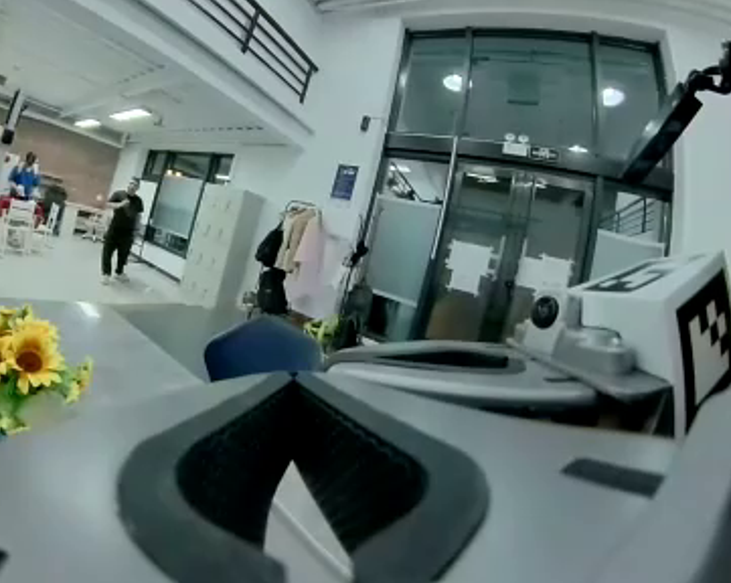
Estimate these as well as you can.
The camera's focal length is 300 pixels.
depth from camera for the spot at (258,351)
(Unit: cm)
I'd say 94.7cm.
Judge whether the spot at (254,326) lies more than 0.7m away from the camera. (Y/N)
Y
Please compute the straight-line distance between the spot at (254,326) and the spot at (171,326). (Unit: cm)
It's about 237.0cm.
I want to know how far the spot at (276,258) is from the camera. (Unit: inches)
The spot at (276,258) sits about 135.6in away.
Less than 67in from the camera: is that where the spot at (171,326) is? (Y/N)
N
